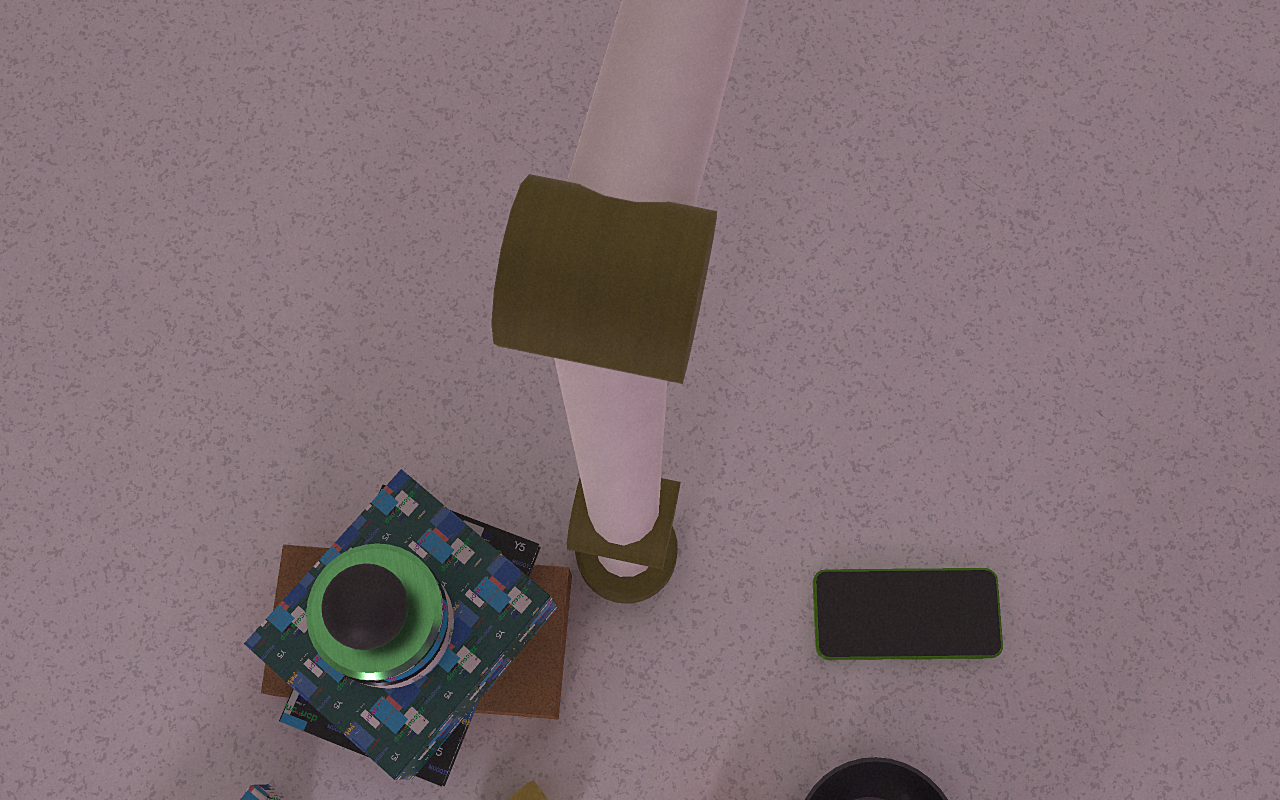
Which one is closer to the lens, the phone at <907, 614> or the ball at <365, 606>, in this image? ball
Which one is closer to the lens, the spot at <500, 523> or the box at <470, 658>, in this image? box at <470, 658>
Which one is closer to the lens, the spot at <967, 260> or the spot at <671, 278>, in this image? spot at <671, 278>
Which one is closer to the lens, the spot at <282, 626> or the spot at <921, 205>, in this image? spot at <282, 626>
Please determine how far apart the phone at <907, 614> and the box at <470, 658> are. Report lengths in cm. 34.6
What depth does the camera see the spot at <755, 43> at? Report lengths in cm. 117.9
